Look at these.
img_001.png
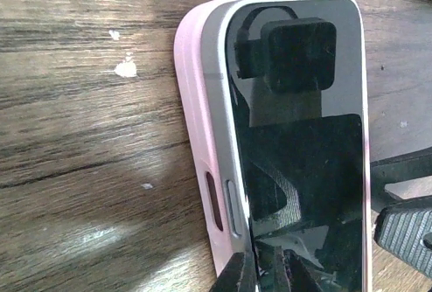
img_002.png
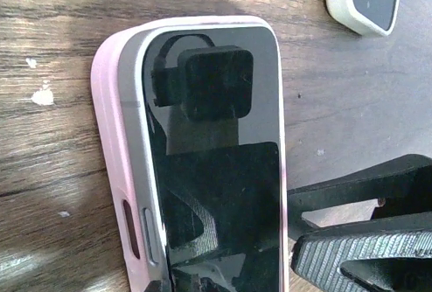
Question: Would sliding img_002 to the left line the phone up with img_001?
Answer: no

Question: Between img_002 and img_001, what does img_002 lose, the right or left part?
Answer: left

